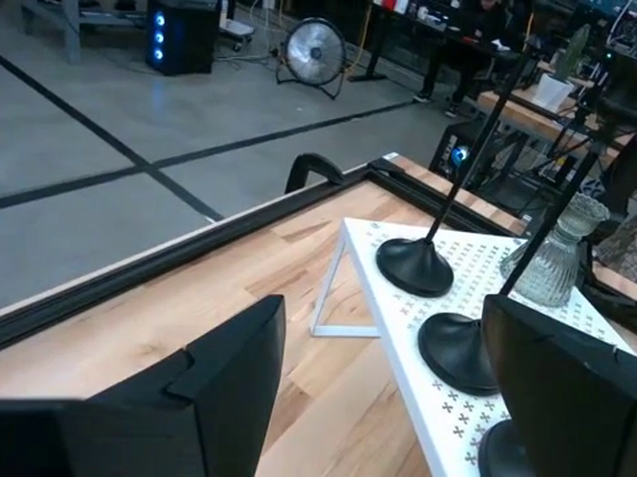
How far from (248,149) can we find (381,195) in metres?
2.013

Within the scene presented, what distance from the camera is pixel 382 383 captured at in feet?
1.487

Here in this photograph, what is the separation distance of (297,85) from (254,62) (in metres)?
0.538

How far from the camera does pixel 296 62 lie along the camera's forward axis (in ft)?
11.476

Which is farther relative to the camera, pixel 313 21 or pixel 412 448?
pixel 313 21

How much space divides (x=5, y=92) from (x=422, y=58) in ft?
12.118

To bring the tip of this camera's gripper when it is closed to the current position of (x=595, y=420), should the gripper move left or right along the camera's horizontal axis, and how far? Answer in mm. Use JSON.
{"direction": "right", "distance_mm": 25}

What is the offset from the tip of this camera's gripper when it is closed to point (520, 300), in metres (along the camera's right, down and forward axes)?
(0.163, 0.035, 0.261)

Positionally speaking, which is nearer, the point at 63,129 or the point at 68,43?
the point at 63,129

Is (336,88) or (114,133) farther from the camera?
(336,88)

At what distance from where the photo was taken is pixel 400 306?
1.049ft

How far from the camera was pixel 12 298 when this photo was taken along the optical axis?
142.6 cm

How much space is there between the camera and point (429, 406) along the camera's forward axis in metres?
0.252

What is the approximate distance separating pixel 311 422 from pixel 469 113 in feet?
15.014

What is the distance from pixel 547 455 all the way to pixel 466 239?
377mm

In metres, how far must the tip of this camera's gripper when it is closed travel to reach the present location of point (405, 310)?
0.217

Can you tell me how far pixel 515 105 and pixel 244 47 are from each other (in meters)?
3.307

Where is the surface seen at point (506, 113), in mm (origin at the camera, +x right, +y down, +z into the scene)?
(800, -534, 1774)

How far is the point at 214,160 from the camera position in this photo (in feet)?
8.111

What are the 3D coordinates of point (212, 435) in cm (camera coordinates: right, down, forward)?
(-1.6, 2.9, 6.4)

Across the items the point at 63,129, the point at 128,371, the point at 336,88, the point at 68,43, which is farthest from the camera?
the point at 336,88

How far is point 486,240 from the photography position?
1.453ft

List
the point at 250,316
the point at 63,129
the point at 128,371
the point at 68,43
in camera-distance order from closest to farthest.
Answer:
the point at 250,316, the point at 128,371, the point at 63,129, the point at 68,43

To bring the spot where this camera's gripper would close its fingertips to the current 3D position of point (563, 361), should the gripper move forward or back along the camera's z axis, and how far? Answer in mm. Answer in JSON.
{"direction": "back", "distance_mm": 39}

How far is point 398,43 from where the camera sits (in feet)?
15.162

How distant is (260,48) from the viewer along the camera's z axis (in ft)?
14.826

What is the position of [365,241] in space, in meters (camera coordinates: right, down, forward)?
(0.042, 0.003, 0.377)
